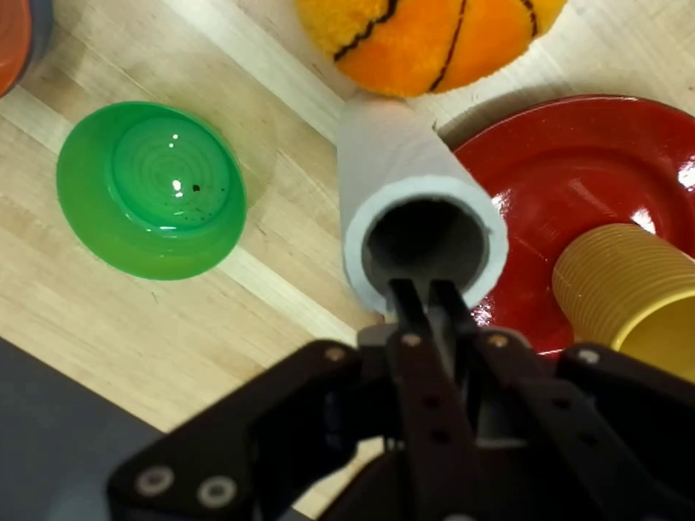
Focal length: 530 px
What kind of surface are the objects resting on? A light wooden surface
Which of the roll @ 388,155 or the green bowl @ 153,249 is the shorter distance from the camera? The roll.
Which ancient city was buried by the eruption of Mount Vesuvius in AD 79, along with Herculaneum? Pompeii
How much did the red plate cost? The photo can't tell us what the plate cost.
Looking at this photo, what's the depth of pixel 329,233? 15.2 in.
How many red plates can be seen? There is one red plate.
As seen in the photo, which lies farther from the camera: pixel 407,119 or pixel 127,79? Pixel 127,79.
